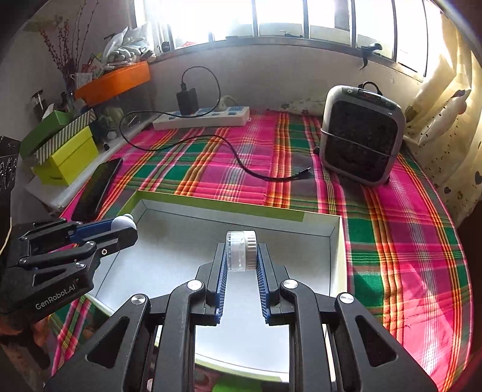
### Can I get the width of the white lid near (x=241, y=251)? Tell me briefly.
The breadth of the white lid near (x=241, y=251) is about 1.9 cm.

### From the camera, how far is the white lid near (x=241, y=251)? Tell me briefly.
In this image, the depth of the white lid near (x=241, y=251) is roughly 10.4 cm.

